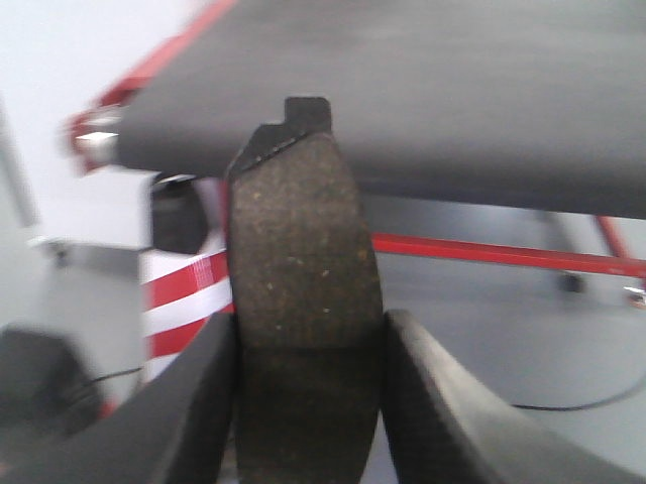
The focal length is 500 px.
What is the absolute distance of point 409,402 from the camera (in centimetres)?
9.5

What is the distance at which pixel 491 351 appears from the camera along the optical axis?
1466 mm

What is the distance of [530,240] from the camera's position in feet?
5.925

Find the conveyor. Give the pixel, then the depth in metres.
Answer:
(454, 91), 0.825 metres

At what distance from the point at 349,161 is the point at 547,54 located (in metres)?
0.534

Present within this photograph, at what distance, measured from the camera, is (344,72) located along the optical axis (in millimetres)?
893

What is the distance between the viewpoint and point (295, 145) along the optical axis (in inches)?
4.53

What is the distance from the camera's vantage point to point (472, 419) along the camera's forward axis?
0.249 ft

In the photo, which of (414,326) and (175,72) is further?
(175,72)

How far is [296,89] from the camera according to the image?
836 millimetres

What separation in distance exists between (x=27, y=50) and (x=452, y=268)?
1423 millimetres

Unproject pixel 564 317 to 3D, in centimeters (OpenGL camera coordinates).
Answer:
(79.7, -30.2, -156.2)

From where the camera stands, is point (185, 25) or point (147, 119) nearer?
point (147, 119)

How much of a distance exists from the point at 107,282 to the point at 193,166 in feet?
3.485

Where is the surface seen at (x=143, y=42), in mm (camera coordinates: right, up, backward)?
(-383, 412, -1152)

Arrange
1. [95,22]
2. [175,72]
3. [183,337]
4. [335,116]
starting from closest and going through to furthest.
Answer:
[335,116] → [175,72] → [183,337] → [95,22]

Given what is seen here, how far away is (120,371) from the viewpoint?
1.387 m
